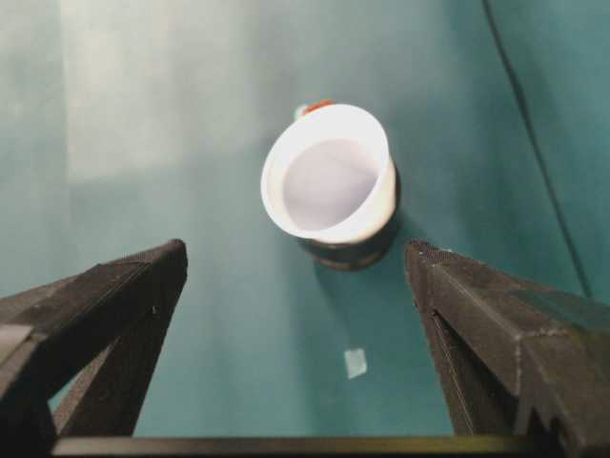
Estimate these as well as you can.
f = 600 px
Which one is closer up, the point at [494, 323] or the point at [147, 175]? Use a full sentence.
Comparing the point at [494, 323] with the point at [147, 175], the nearer to the camera is the point at [494, 323].
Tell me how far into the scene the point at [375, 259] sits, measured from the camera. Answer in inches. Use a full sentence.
The camera is separated from the point at [375, 259] by 15.7 inches.
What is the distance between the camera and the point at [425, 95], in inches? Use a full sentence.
By my estimate, the point at [425, 95] is 17.3 inches from the camera.
